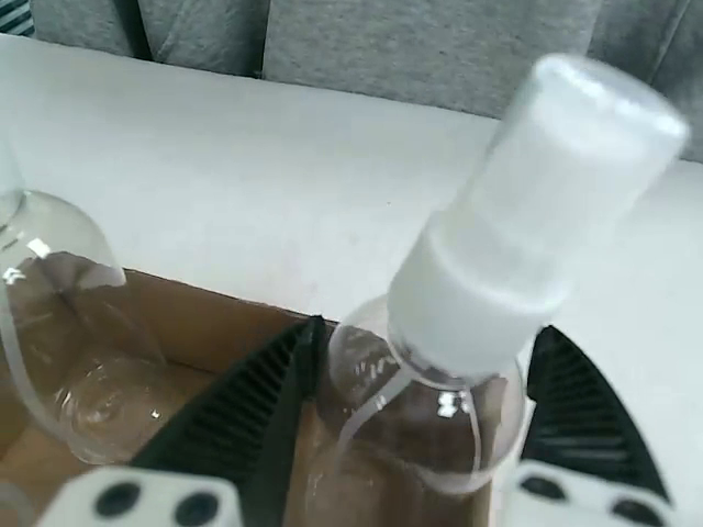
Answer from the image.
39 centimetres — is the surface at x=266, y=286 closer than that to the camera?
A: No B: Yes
B: Yes
